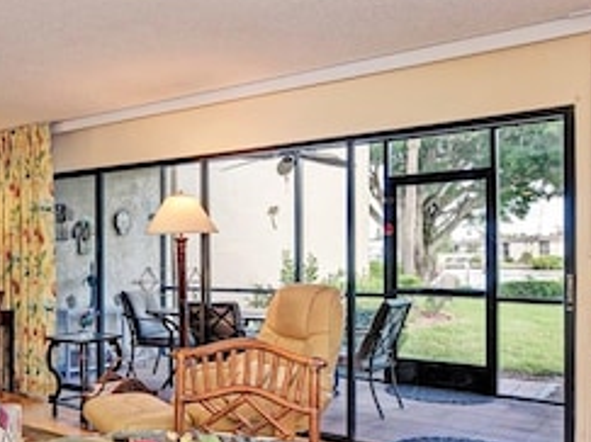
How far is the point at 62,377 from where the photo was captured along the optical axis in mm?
5722

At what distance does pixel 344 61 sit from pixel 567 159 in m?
1.38

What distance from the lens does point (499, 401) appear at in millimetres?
5758

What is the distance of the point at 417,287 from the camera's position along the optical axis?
19.9ft

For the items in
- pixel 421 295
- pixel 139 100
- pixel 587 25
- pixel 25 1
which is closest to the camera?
pixel 25 1

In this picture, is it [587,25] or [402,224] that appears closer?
[587,25]

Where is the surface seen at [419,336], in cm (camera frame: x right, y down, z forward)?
(102, 102, 616)

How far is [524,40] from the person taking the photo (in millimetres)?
3962

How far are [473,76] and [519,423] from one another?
8.45 ft

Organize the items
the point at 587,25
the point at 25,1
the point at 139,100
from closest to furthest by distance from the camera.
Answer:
the point at 25,1, the point at 587,25, the point at 139,100

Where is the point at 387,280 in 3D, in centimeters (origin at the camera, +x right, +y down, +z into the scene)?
(74, 53, 607)

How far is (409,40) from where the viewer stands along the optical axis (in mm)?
4002

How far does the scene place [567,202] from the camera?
12.9ft

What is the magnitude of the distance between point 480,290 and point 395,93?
222cm

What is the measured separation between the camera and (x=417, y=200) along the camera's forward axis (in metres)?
6.04

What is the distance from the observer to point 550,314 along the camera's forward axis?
5.52m

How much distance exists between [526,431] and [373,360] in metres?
1.10

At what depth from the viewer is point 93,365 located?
5823 mm

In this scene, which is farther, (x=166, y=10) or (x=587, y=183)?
(x=587, y=183)

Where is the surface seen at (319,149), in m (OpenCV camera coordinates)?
(0.12, -0.49, 4.75)

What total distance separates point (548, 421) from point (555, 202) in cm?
160

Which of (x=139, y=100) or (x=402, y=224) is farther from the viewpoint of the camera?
(x=402, y=224)

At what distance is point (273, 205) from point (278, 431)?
3.58m
